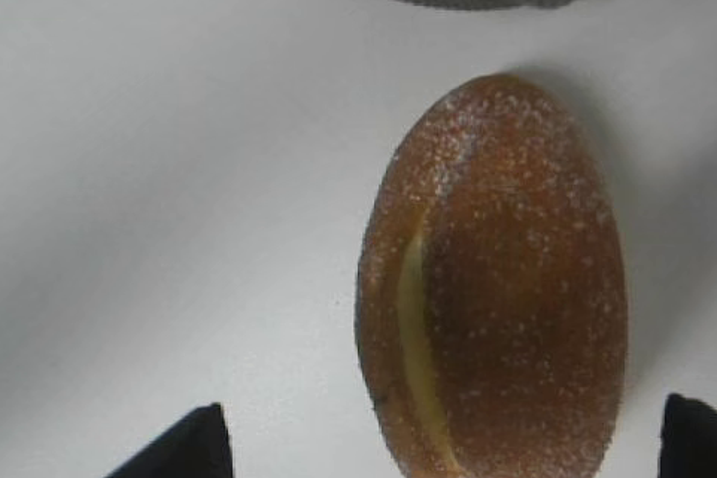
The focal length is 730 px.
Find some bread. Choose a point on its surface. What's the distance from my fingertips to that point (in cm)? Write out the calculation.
Where the fingertips would meet: pixel (443, 453), depth ≈ 12.1 cm
Bread: pixel (492, 308), depth ≈ 15.3 cm
Forward = object depth - fingertip depth = 15.3 - 12.1 = 3.2 cm
Right of the fingertips ≈ 1.0 cm
Down from the fingertips ≈ -2.4 cm
Straight-line distance = sqrt(forward^2 + right^2 + down^2) = sqrt(3.2^2 + 1.0^2 + (-2.4)^2) = 4.1 cm
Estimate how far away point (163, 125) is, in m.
0.226
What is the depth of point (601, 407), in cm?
15.9
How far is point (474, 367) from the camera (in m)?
0.154
